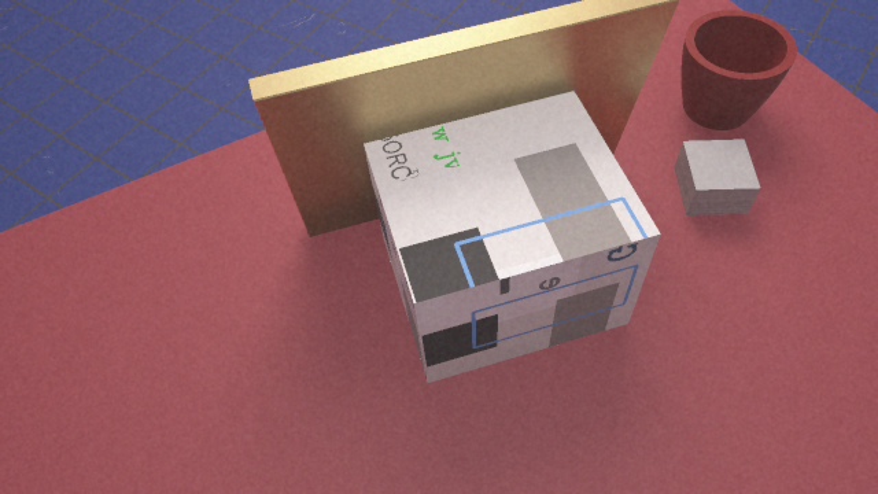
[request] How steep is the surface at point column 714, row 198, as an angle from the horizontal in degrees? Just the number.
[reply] 90
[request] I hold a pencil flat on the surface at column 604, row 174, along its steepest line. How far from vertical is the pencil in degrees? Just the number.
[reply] 90
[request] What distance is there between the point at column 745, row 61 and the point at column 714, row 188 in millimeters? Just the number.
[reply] 91
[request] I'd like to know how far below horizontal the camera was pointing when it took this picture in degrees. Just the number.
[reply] 55
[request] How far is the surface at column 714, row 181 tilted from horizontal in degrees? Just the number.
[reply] 1
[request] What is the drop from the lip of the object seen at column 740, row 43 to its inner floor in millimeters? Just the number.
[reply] 35
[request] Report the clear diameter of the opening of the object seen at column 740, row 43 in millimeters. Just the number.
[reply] 43
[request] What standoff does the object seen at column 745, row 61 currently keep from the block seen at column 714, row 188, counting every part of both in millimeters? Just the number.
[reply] 19
